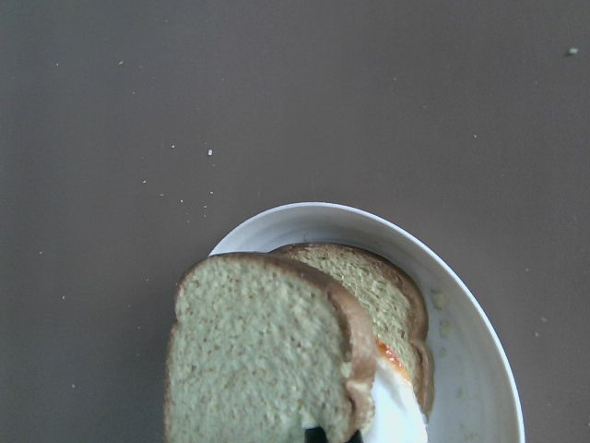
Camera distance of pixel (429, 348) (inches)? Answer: 8.3 inches.
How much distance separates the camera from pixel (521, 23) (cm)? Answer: 20.0 centimeters.
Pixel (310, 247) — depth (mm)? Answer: 233 millimeters.
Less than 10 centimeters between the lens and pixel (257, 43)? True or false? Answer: False.
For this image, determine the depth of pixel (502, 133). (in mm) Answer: 202 millimeters.
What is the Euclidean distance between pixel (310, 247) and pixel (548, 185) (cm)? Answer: 11.8 centimeters.
